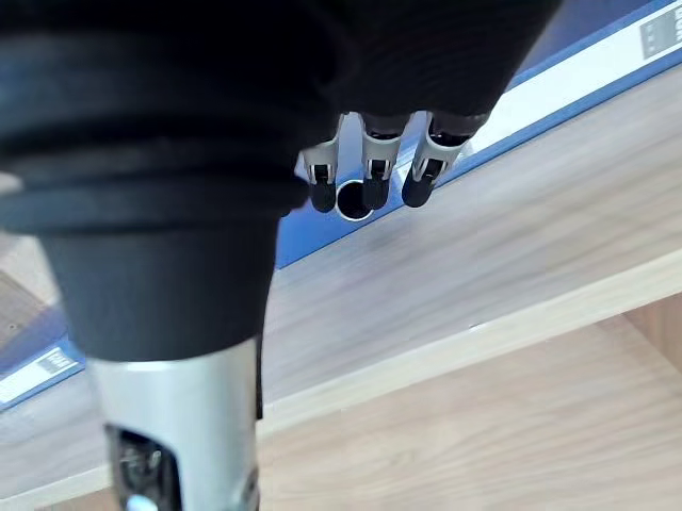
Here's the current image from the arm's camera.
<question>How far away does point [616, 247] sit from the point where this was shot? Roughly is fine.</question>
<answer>5 in</answer>
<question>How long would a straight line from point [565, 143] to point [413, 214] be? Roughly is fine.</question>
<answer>4 in</answer>
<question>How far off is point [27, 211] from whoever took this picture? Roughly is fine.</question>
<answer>2 in</answer>
